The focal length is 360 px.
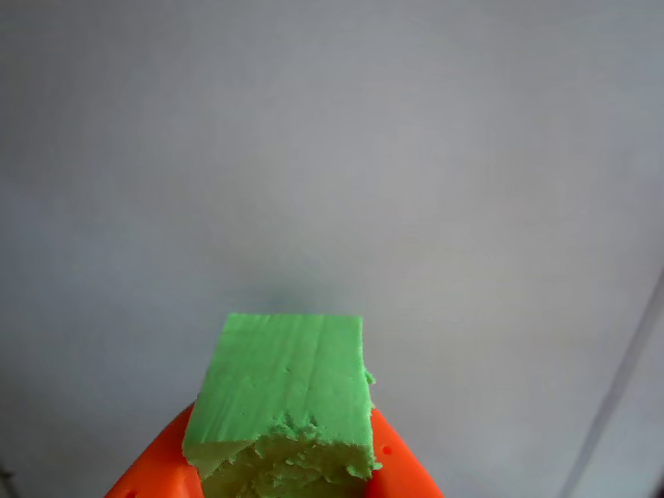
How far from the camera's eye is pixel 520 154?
0.363ft

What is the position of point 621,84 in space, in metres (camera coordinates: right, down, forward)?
(0.085, -0.049, 0.103)

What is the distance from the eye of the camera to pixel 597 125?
107 millimetres

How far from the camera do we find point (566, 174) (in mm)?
113

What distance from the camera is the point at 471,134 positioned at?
10.9 centimetres

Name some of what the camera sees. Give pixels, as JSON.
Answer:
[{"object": "colored block", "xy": [284, 389]}]

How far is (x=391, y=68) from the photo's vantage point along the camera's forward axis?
0.103 meters

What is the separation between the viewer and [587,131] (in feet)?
0.354

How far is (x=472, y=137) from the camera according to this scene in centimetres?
10.9

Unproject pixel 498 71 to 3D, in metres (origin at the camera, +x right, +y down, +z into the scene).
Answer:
(0.048, -0.052, 0.103)

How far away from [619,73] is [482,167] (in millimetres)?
45

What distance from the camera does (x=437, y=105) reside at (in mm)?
106
